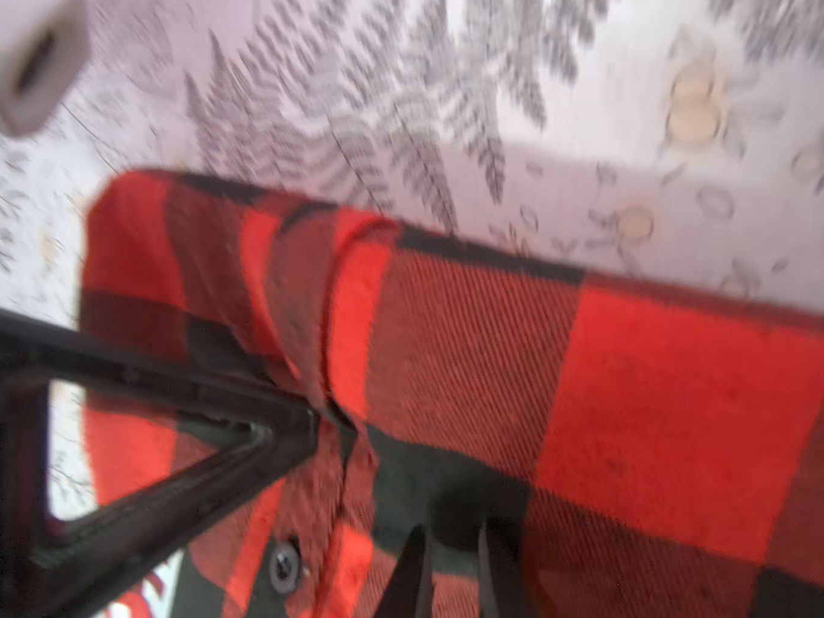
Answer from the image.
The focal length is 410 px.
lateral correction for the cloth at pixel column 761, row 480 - right by 53 millimetres
